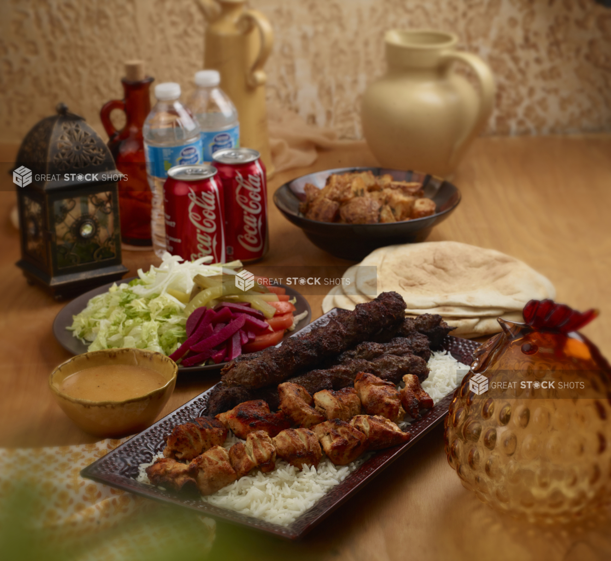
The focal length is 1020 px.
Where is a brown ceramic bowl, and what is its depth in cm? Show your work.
Pixel: (367, 233)
Endpoints: (286, 217), (457, 206)
Size in pixels = √((457 - 286)² + (217 - 206)²) = 171 px
Actual size ≈ 19.9 cm
Depth = focal length · actual size / size in pixels = 1020 · 19.9 / 171 = 118.7 cm
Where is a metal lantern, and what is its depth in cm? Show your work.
Pixel: (68, 206)
Endpoints: (58, 105), (75, 292)
Size in pixels = √((75 - 58)² + (292 - 105)²) = 188 px
Actual size ≈ 20.2 cm
Depth = focal length · actual size / size in pixels = 1020 · 20.2 / 188 = 109.6 cm
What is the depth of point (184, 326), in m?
1.010
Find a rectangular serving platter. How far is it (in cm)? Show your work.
Pixel: (310, 519)
Endpoints: (83, 476), (447, 412)
Size in pixels = √((447 - 83)² + (476 - 412)²) = 370 px
Actual size ≈ 28.7 cm
Depth = focal length · actual size / size in pixels = 1020 · 28.7 / 370 = 79.1 cm
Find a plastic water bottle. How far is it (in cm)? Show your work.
Pixel: (168, 150)
Endpoints: (156, 254), (175, 83)
Size in pixels = √((175 - 156)² + (254 - 83)²) = 172 px
Actual size ≈ 20.0 cm
Depth = focal length · actual size / size in pixels = 1020 · 20.0 / 172 = 118.6 cm
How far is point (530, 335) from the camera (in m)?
0.744
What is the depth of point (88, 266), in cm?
112.4
